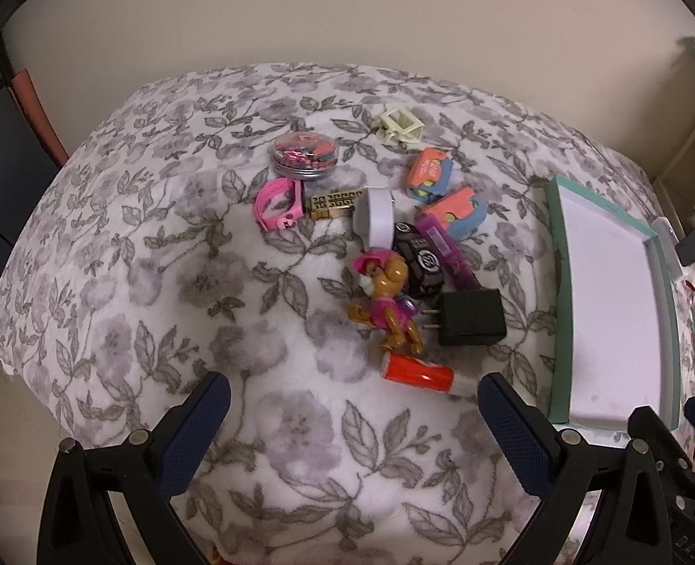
Input: Is it the surface at (525, 80) or the teal-rimmed white tray seen at (563, 297) that's closer to the camera?
Output: the teal-rimmed white tray seen at (563, 297)
Input: Please report the distance between the lens and the pink watch seen at (280, 201). Answer in mm.
Output: 290 millimeters
Input: Is distance camera to the black toy car seen at (421, 264) smaller than 100 millimeters? Write 1 for yes and 0 for no.
Output: 0
Input: How far are the white cap seen at (375, 216) and the black plug adapter seen at (471, 317) from each other in mm?
Output: 108 millimeters
Input: Distance between the surface at (212, 399) and the surface at (260, 379) please
Answer in mm.
Output: 129 millimeters
